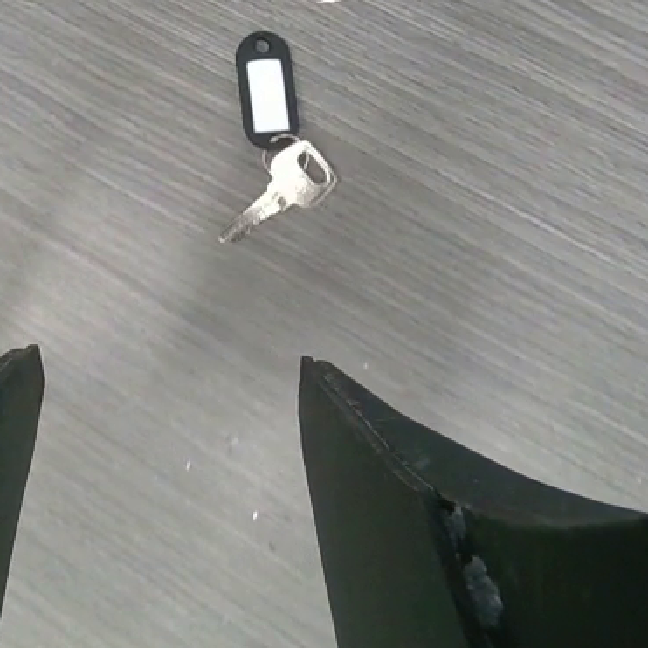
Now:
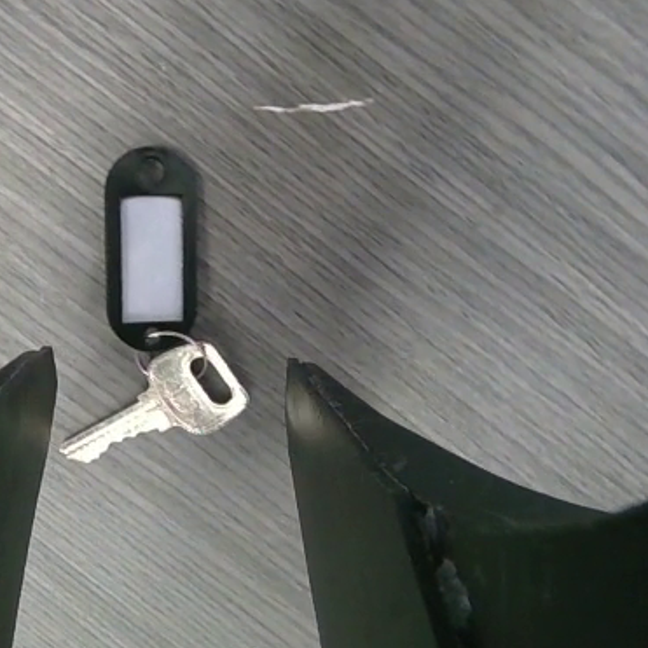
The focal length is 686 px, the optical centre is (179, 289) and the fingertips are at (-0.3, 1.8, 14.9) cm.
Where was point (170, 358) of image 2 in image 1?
[284, 158]
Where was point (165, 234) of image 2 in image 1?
[273, 81]
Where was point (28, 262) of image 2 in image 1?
[189, 119]
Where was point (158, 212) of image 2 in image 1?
[268, 68]
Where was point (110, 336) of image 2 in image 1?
[247, 146]
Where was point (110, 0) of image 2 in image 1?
out of view
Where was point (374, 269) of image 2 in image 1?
[402, 82]
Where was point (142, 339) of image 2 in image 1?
[267, 142]
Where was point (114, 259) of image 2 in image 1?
[245, 98]
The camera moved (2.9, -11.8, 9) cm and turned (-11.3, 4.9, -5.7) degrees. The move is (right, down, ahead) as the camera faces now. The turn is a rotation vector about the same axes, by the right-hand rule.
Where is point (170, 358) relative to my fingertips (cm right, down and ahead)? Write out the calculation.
Match in image 1: (284, 158)
Lens distortion: small
Without the rotation = (284, 158) rotated by (11.3, -4.9, 5.7) degrees = (249, 22)
Shift in y = 22 - 358 = -336 px
Pixels from centre = 22 - 289 = -267 px
Depth = (focal length · move down - pixels from centre · move ahead) / shift = (686 · (-11.8) - (-267) · 9) / (-336) = (-8094.8 - (-2403)) / (-336) = -5691.8 / (-336) = 16.9 cm
Right of the camera = (x - centre x) · depth / focal length = (170 - 179) · 16.9 / 686 = -0.2 cm
Down from the camera = (y - centre y) · depth / focal length = (358 - 289) · 16.9 / 686 = 1.7 cm
From the fingertips = (right, down, depth) - fingertips = (-0.2, 1.7, 16.9) - (-0.3, 1.8, 14.9) = (0.1, -0.1, 2.0) cm
Between the fingers? maybe
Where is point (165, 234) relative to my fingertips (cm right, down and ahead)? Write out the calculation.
Match in image 1: (273, 81)
Lens distortion: small
Without the rotation = (273, 81) rotated by (11.3, -4.9, 5.7) degrees = (248, -67)
Shift in y = -67 - 234 = -301 px
Pixels from centre = -67 - 289 = -356 px
Depth = (focal length · move down - pixels from centre · move ahead) / shift = (686 · (-11.8) - (-356) · 9) / (-301) = (-8094.8 - (-3204)) / (-301) = -4890.8 / (-301) = 16.2 cm
Right of the camera = (x - centre x) · depth / focal length = (165 - 179) · 16.2 / 686 = -0.3 cm
Down from the camera = (y - centre y) · depth / focal length = (234 - 289) · 16.2 / 686 = -1.3 cm
From the fingertips = (right, down, depth) - fingertips = (-0.3, -1.3, 16.2) - (-0.3, 1.8, 14.9) = (0.0, -3.1, 1.3) cm
Between the fingers? no
